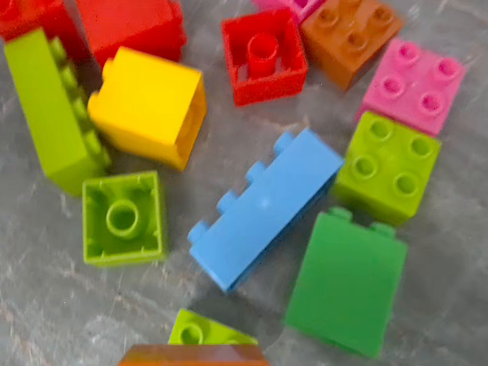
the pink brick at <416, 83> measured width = 3.3 centimeters
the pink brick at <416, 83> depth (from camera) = 18.1 centimeters
